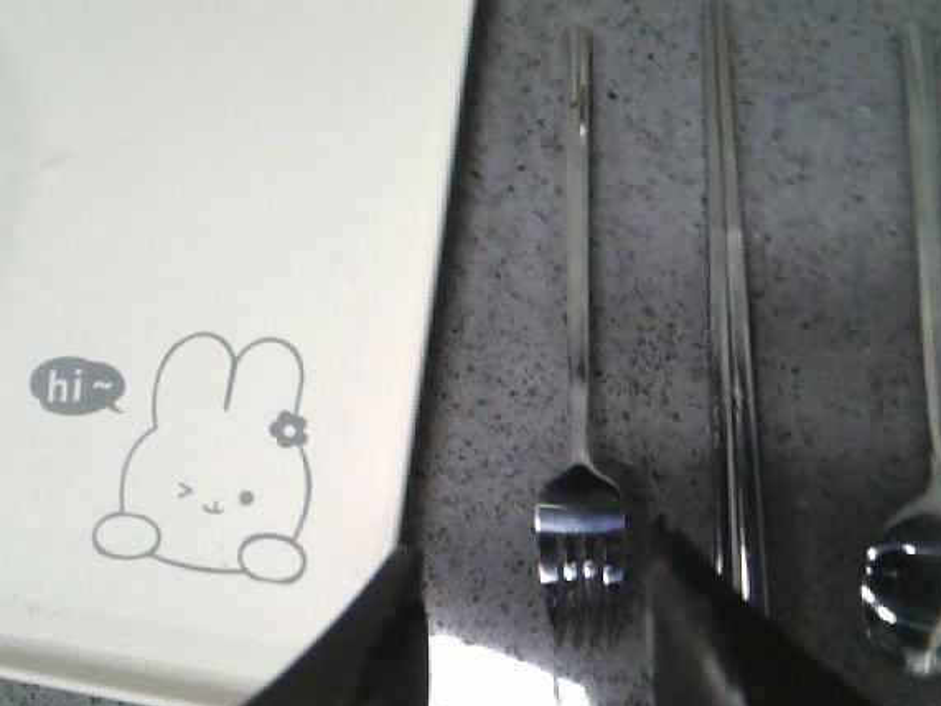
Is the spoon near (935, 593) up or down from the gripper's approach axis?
Move the gripper down.
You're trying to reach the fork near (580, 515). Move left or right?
Hmm, right.
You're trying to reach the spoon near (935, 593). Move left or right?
Hmm, right.
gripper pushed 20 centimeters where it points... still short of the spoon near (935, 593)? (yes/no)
no
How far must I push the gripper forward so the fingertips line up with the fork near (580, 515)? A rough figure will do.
4 inches more.
